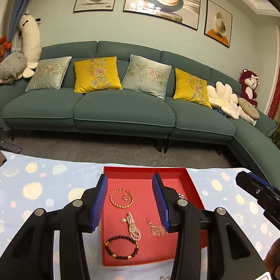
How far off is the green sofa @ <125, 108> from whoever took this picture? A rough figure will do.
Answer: 870 mm
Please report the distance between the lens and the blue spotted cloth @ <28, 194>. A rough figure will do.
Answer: 237 mm
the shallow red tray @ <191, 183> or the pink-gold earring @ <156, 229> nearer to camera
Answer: The pink-gold earring
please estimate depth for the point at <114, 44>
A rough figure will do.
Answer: 1153 mm
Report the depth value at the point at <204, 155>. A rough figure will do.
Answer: 1230 mm
